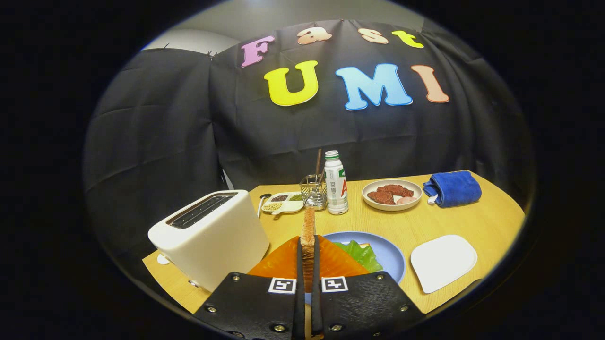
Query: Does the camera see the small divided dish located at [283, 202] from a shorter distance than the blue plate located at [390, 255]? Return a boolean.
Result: false
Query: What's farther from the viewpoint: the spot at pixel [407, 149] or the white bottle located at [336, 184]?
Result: spot at pixel [407, 149]
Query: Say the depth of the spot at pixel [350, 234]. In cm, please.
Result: 29.0
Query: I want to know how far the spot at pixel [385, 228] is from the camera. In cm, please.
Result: 32.5
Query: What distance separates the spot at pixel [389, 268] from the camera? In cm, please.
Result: 18.8
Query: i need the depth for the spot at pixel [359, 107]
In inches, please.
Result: 26.3
